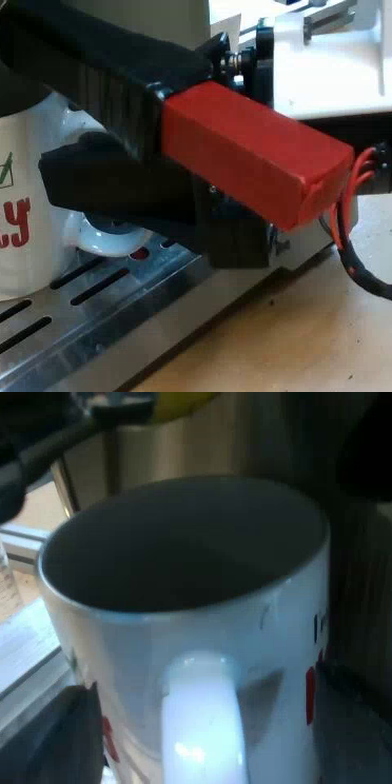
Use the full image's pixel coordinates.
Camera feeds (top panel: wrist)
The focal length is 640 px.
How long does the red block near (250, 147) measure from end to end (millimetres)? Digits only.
48

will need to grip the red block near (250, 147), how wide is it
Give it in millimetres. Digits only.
24

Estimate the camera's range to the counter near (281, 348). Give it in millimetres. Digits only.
358

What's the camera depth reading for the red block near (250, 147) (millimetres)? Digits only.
148

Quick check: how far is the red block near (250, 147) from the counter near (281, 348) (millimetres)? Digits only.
228

